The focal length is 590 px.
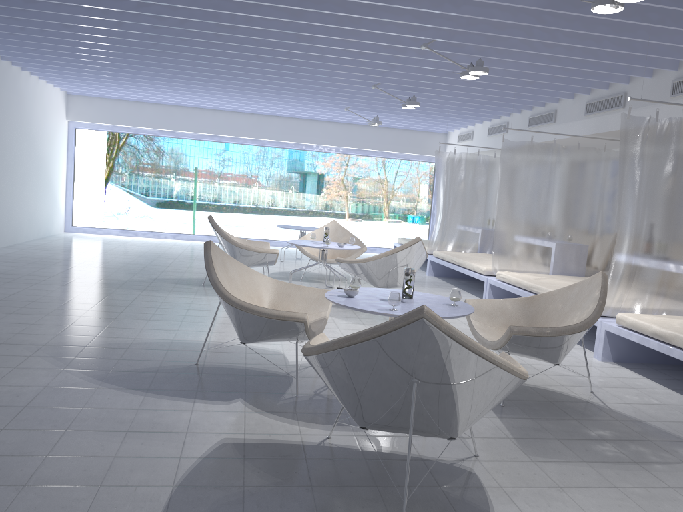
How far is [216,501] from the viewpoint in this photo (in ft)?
6.71

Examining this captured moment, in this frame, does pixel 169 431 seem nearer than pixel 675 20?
Yes

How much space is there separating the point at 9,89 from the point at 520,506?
835 centimetres

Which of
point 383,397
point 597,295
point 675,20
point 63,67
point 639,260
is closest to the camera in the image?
point 383,397

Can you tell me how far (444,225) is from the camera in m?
8.83

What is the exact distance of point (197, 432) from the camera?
8.53 ft

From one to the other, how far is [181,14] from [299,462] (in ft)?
13.2

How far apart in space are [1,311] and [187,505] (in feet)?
10.7

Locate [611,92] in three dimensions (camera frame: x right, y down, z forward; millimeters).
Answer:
(2883, -1745, 6304)

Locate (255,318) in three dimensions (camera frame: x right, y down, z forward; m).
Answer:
(-0.44, 0.32, 3.06)

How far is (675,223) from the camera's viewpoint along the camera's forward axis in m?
4.50

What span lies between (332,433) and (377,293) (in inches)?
40.1

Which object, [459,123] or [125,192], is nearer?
[459,123]

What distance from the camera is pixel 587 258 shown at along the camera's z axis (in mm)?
6866

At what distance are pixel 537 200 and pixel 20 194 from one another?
713 centimetres

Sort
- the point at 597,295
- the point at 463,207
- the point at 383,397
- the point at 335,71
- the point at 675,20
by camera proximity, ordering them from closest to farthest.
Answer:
the point at 383,397
the point at 597,295
the point at 675,20
the point at 335,71
the point at 463,207

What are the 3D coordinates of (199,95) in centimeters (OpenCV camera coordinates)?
(-225, -256, 939)

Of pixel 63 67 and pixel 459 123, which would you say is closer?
pixel 63 67

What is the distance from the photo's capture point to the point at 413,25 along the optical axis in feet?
16.2

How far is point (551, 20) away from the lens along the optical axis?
4381 mm

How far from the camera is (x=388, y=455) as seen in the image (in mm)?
2528

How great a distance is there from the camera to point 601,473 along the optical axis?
2.53 metres

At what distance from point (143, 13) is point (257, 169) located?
7873 mm
